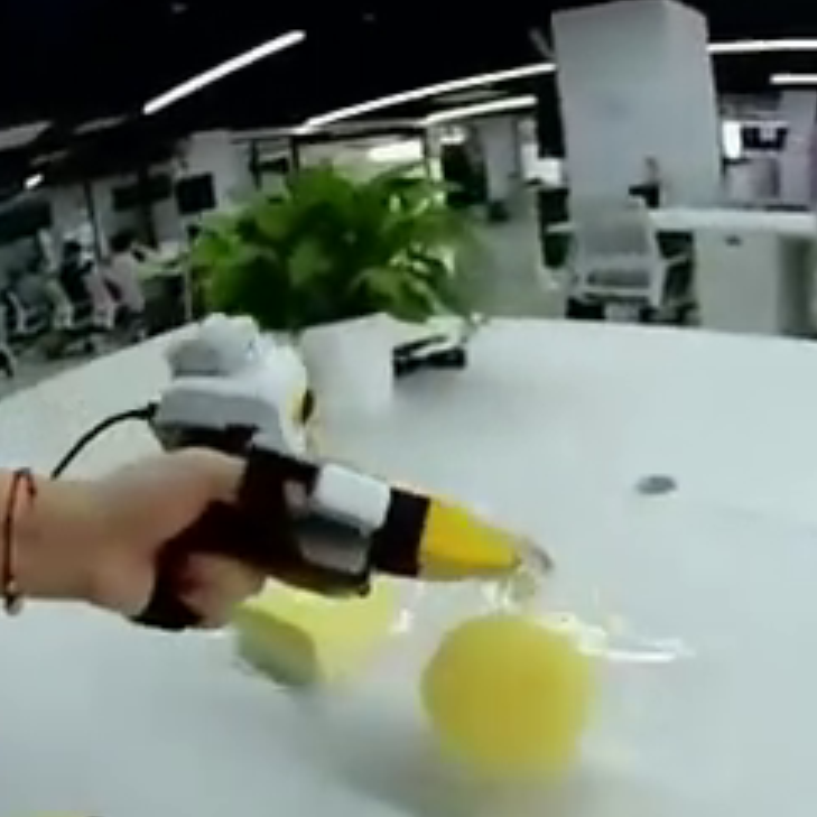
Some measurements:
Input: If the round yellow block at (509, 680) should be pushed toward the plant, do the fingers go on its right or left side in the camera image?
Output: right
Input: Seen from the camera, is the motion left or right when the hand shifts sideways from where the plant is to where the round yellow block at (509, 680) is?
Output: right
Input: A slot cut to match the width of the round yellow block at (509, 680) is used for the plant. Is the slot too narrow or too wide for it?
Output: too narrow
Input: If a camera held a short fixed distance away must tile images to capture a whole object, which of the plant or the round yellow block at (509, 680) would need fewer tiles?
Output: the round yellow block
